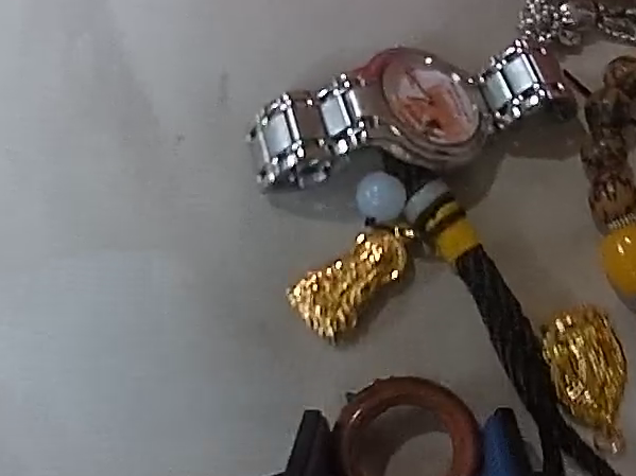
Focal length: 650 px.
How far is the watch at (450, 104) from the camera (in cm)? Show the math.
Actual size: about 7.0 cm
Edges: (250, 128), (569, 91)
Size in the image = sqrt((569 - 250)^2 + (128 - 91)^2) = 321 px
Distance from the camera = focal length * actual size / size in the image = 650 * 7.0 / 321 = 14.2 cm
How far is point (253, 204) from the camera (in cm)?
13.7
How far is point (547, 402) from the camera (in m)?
0.128
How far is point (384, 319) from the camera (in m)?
0.134
